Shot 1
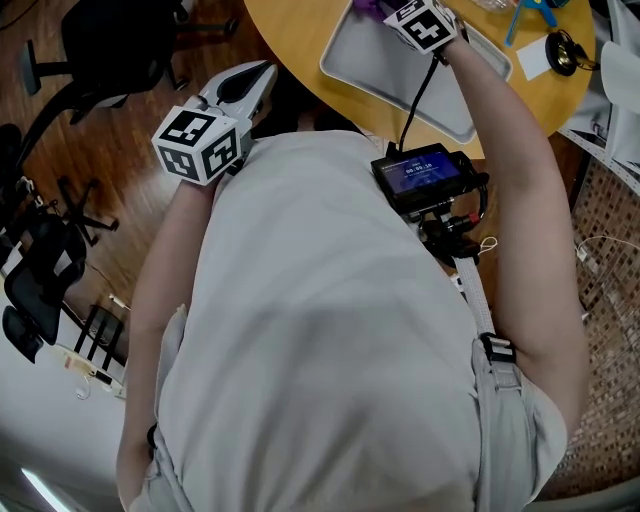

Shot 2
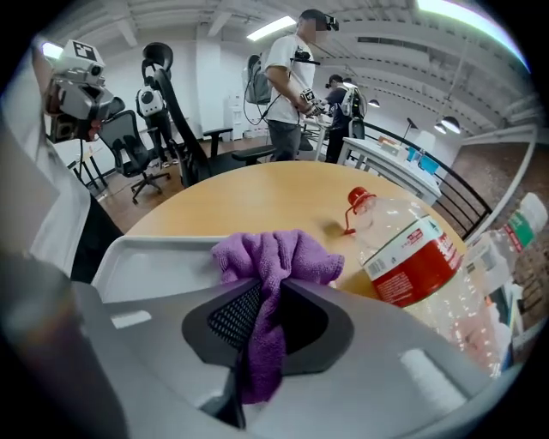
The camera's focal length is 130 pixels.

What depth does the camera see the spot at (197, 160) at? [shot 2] About 0.502 meters.
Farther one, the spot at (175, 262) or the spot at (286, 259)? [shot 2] It's the spot at (175, 262).
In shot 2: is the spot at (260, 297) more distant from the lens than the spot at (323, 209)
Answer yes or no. No
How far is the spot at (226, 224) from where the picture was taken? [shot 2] Maybe 0.205 meters.
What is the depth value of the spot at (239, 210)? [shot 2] I'd estimate 0.230 meters.
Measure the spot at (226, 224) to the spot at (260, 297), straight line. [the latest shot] I'd say 0.137 meters.
